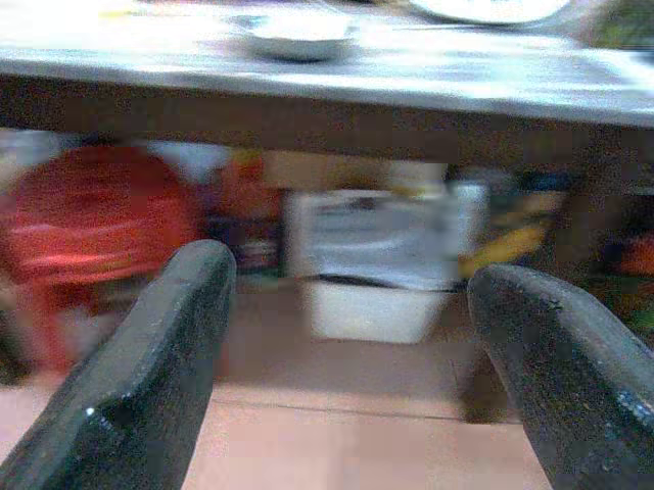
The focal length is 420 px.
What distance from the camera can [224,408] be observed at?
0.91m

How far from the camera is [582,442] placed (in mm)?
65

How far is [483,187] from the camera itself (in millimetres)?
1093

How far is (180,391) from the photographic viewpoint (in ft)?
0.22

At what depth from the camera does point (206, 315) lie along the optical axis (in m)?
0.08

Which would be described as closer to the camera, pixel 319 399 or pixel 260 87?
pixel 260 87

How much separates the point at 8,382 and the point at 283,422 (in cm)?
61.9

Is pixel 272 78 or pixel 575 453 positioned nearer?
pixel 575 453

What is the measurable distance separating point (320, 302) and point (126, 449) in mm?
934

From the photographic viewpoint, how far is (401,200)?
1093 mm

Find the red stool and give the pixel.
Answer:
(92,218)

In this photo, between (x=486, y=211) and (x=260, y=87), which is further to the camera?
(x=486, y=211)

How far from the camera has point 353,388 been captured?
37.93 inches

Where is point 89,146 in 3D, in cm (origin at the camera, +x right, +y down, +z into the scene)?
(-51.9, -20.8, 87.6)

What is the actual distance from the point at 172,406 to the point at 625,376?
0.07 m

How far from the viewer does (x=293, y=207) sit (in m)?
1.07

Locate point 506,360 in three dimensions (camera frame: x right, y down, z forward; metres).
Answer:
(0.037, 0.025, 0.089)

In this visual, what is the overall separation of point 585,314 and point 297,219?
102.3 cm
